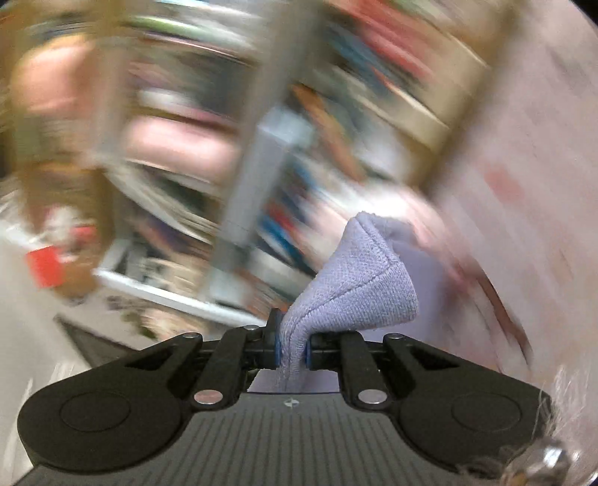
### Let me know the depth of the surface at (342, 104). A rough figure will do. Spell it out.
Forty-one centimetres.

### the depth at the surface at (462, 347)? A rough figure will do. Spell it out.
Twenty-six centimetres.

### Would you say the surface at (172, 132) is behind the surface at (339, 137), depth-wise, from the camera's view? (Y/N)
N.

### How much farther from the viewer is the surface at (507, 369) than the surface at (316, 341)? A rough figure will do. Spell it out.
Nine centimetres.

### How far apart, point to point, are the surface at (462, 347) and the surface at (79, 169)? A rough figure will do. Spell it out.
Seventy centimetres.

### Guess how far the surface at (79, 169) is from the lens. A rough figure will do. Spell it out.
Forty-three centimetres.

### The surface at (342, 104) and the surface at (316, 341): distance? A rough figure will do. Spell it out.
Forty-two centimetres.

